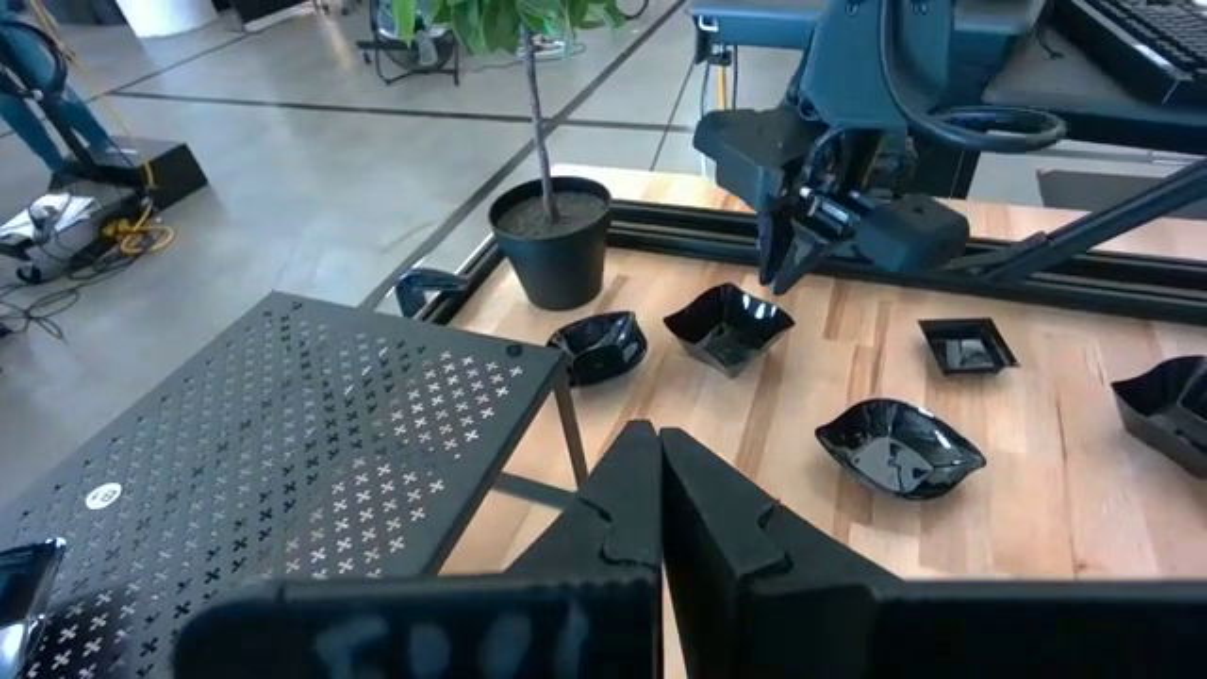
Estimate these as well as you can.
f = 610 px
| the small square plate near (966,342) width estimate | 6.2 centimetres. |
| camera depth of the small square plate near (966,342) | 51.5 centimetres. |
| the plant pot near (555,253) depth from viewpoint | 56.7 centimetres. |
